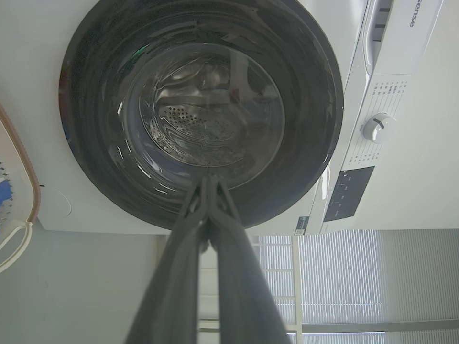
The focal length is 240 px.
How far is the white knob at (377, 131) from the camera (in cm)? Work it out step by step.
Real span ≈ 5.5 cm
Endpoints: (372, 141), (387, 115)
Apparent span = √((387 − 372)² + (141 − 115)²) = 30 px
Depth = focal length × real span / apparent span = 240 × 5.5 / 30 = 44.0 cm
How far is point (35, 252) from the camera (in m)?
0.64
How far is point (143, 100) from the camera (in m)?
0.46
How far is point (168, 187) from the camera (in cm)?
52.2
